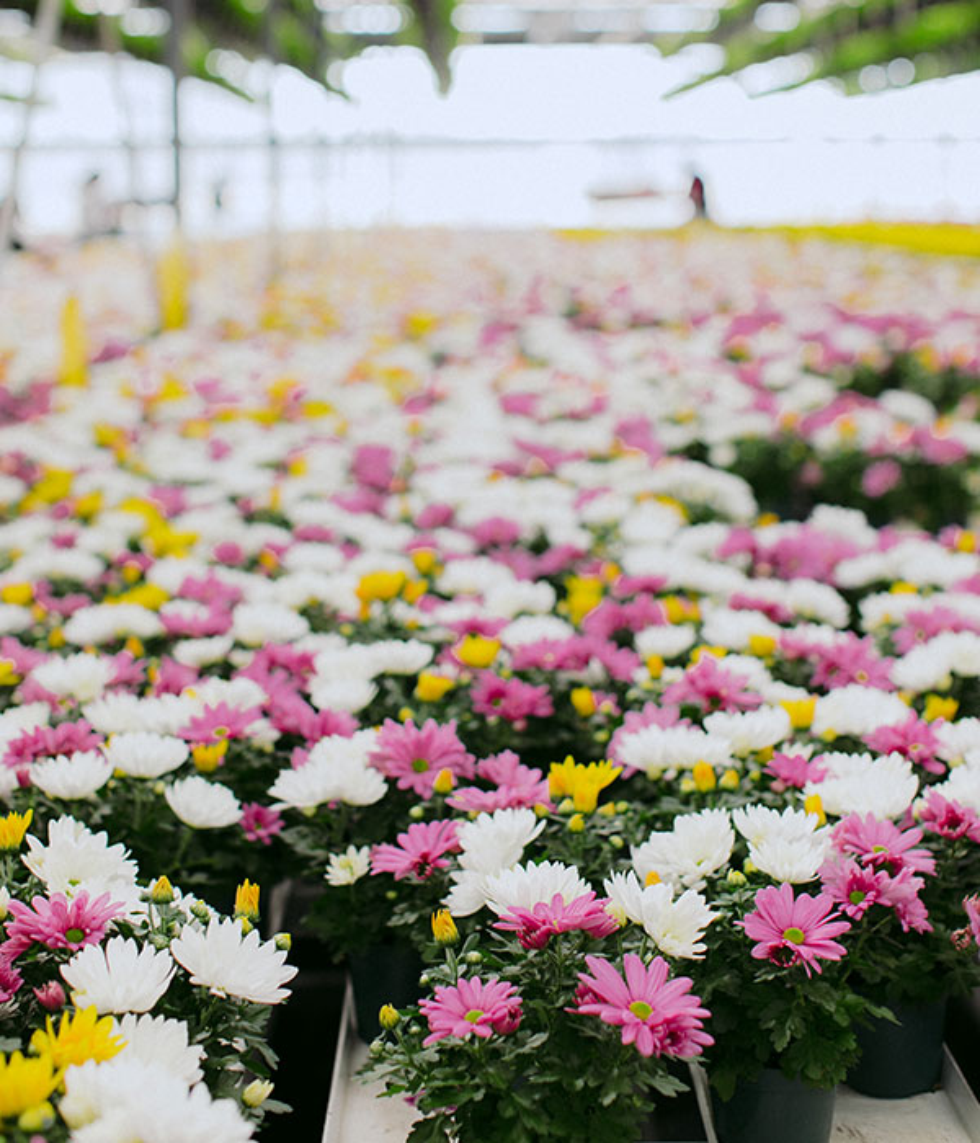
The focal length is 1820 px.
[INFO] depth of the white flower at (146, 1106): 78.9 centimeters
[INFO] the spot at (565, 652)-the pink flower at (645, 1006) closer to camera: the pink flower at (645, 1006)
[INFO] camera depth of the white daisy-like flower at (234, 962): 91.2 centimeters
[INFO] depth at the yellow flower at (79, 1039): 83.9 centimeters
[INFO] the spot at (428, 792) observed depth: 113.6 centimeters
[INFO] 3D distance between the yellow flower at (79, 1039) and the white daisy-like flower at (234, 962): 9.8 centimeters
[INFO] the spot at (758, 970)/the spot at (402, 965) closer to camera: the spot at (758, 970)
